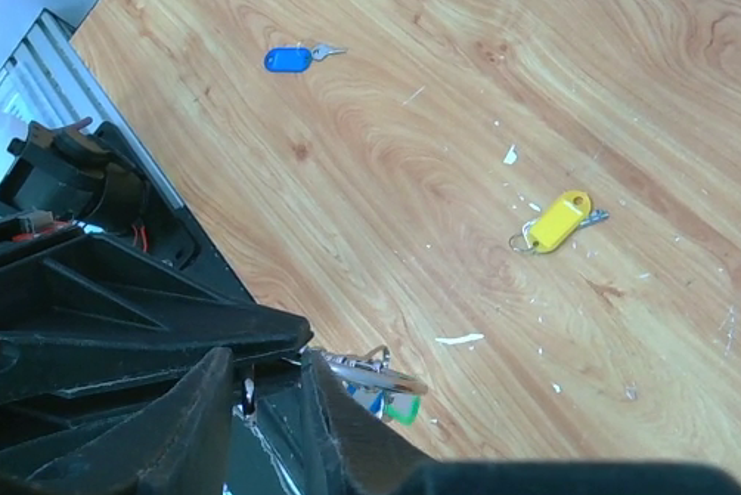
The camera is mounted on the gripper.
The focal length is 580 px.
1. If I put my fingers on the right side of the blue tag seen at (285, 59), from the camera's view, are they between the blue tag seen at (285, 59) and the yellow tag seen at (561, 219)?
yes
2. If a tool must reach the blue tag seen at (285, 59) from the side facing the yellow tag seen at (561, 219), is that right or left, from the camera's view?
right
